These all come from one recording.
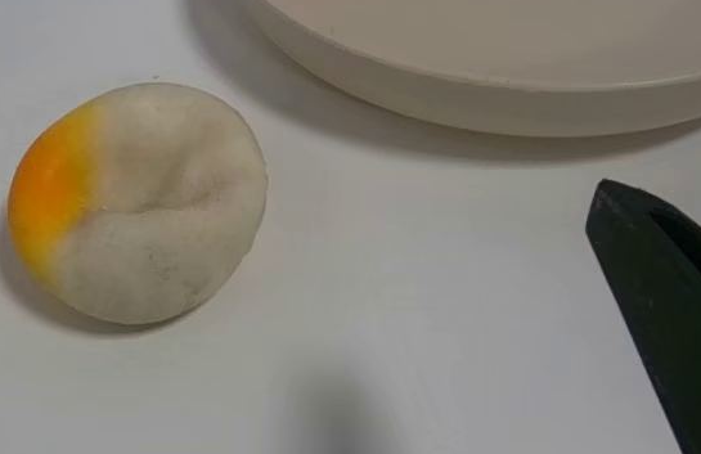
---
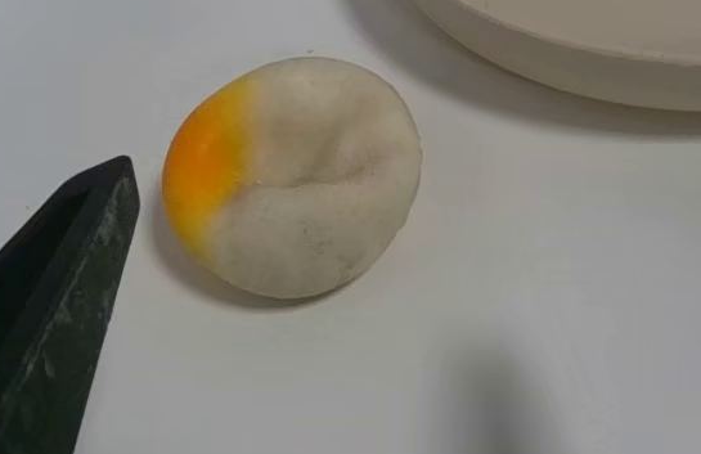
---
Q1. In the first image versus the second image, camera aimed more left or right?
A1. right

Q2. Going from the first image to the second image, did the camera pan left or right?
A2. left

